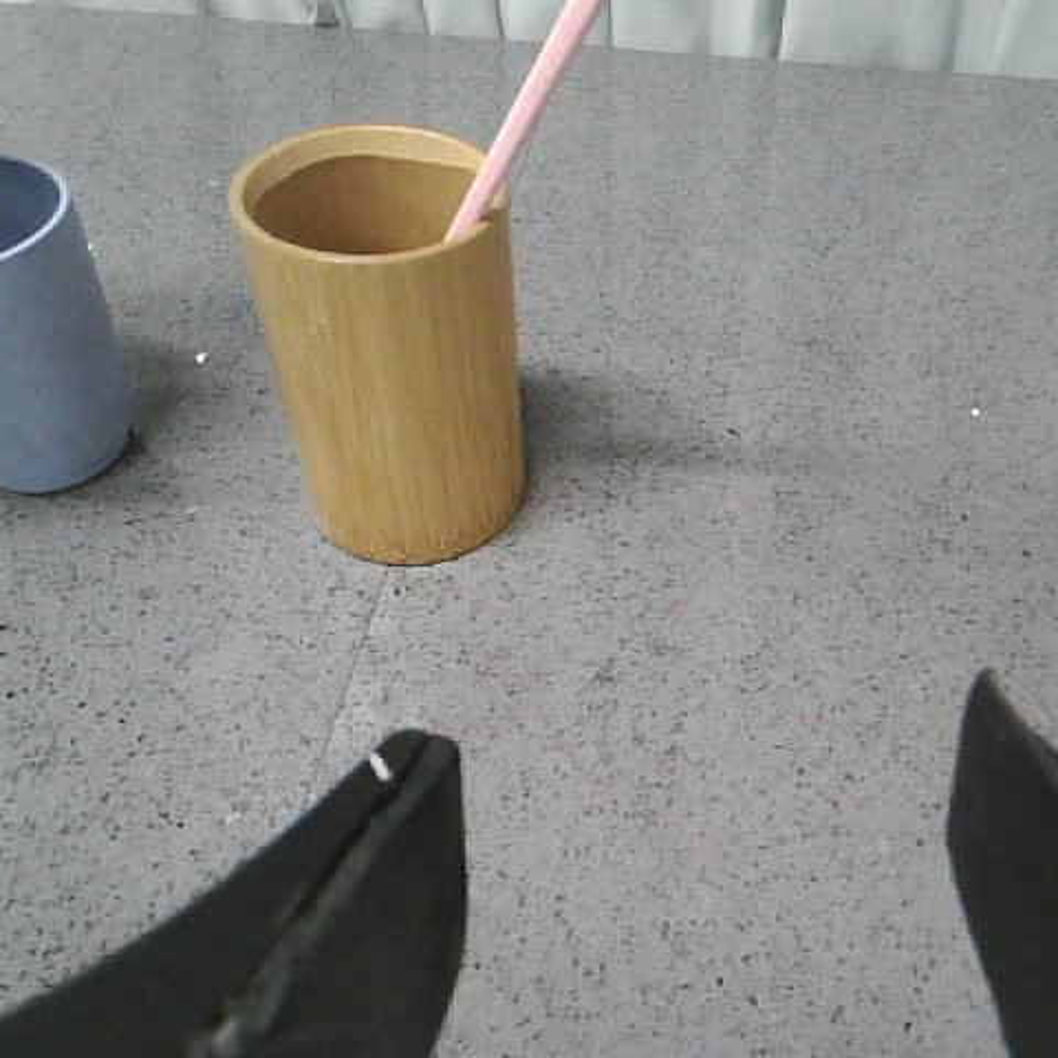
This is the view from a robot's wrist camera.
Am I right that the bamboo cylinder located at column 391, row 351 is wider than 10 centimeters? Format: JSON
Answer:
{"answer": false}
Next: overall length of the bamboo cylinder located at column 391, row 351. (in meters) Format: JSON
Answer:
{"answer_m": 0.150}
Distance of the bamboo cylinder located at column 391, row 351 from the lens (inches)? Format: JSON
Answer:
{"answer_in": 12.9}
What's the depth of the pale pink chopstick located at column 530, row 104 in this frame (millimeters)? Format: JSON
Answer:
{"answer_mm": 291}
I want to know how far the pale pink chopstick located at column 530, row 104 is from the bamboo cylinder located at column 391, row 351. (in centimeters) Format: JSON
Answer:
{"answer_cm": 8.5}
